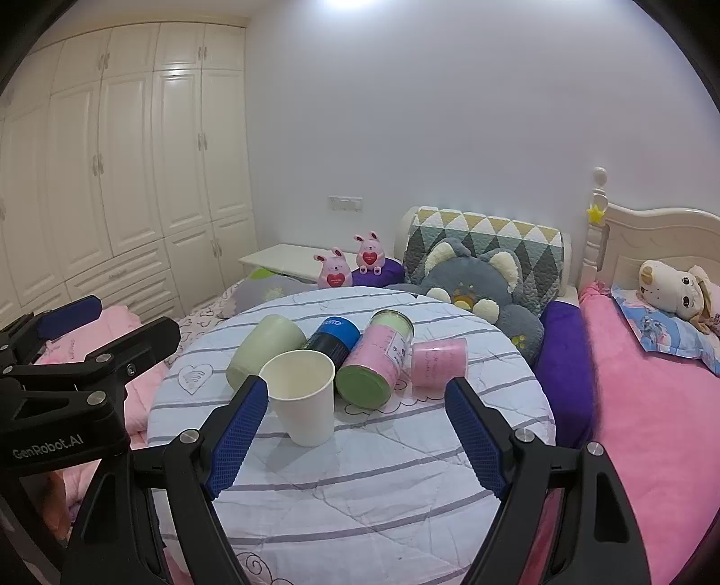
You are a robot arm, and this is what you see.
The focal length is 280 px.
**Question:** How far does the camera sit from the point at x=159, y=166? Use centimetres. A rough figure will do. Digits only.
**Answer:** 132

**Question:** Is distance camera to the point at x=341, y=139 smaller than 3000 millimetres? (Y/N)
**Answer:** Y.

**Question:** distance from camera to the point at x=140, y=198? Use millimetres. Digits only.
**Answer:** 1292

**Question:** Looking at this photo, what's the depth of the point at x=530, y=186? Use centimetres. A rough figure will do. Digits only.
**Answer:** 89

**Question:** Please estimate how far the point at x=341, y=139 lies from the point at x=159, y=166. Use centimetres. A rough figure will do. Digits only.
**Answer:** 122

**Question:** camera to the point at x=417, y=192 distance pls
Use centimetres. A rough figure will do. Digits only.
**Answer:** 123

